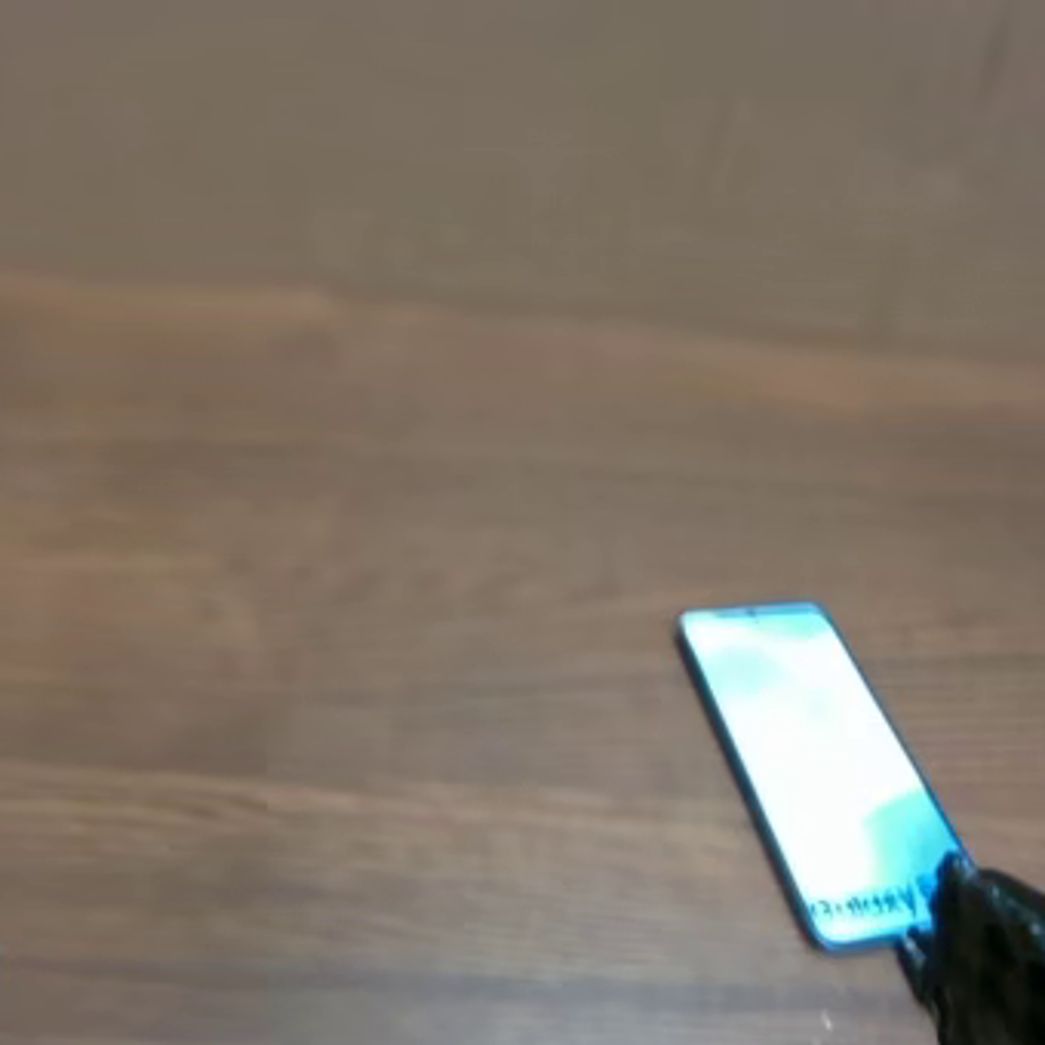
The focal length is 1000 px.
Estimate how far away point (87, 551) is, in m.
0.454
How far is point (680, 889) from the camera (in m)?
0.366
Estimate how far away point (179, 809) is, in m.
0.367
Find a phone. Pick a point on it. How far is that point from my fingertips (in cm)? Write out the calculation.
Where the fingertips would meet: pixel (456, 908), depth ≈ 9.5 cm
Phone: pixel (855, 831), depth ≈ 38.4 cm
Forward = object depth − fingertip depth = 38.4 − 9.5 = 28.9 cm
Right of the fingertips ≈ 15.1 cm
Down from the fingertips ≈ 7.3 cm
Distance = √(forward² + right² + down²) = √(28.9² + 15.1² + 7.3²) = 33.4 cm
